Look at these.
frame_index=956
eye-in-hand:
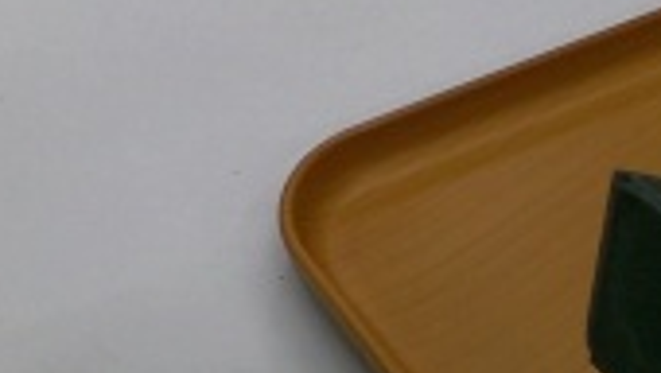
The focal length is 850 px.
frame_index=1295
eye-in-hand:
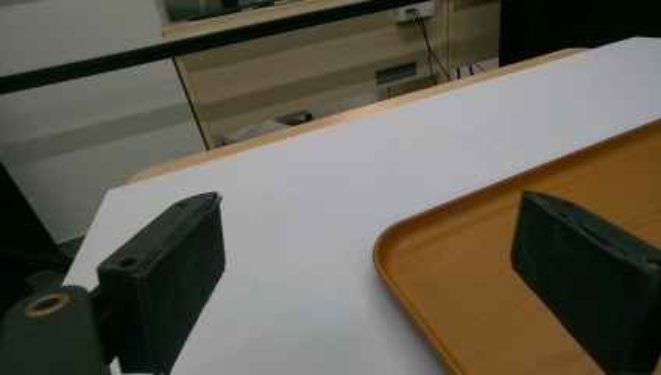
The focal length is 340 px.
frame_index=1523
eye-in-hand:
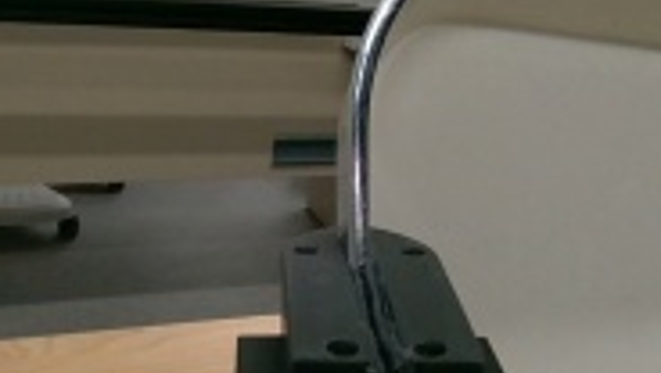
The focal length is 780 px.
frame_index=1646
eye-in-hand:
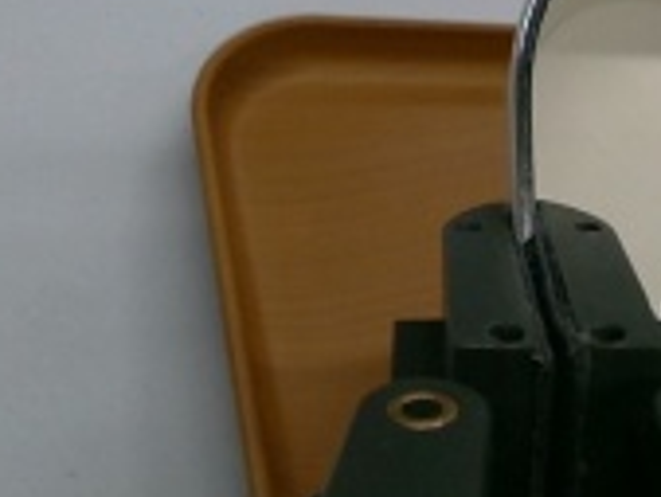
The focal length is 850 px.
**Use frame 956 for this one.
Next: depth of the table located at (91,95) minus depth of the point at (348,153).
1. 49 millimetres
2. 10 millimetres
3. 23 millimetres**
1.

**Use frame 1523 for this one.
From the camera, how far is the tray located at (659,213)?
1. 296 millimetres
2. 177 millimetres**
2.

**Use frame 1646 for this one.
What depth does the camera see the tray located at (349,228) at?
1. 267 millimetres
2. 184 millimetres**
2.

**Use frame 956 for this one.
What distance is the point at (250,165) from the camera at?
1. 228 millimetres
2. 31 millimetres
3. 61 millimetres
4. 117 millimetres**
1.

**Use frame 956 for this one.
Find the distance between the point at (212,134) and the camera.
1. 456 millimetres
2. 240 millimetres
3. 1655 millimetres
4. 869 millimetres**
2.

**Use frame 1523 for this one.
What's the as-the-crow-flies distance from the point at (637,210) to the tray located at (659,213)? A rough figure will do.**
6 millimetres.

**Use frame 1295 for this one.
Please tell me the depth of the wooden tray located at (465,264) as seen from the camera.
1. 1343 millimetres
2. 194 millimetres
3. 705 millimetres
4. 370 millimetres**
2.

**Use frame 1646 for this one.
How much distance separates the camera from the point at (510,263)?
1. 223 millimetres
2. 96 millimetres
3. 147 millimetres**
2.

